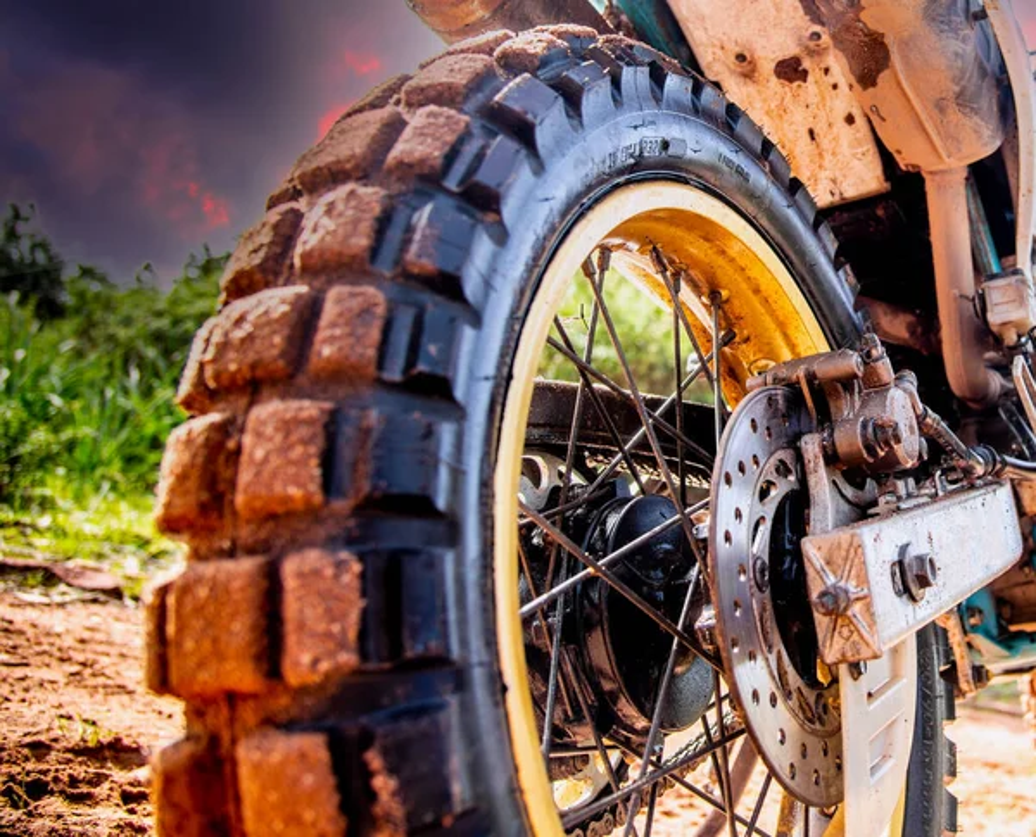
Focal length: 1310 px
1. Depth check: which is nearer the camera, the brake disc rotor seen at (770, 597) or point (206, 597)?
point (206, 597)
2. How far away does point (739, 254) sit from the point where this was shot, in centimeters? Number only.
78.6
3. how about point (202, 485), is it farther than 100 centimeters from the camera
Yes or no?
no
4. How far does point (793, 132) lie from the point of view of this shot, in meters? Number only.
0.999
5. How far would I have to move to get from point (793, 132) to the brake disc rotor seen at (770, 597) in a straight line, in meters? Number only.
0.437
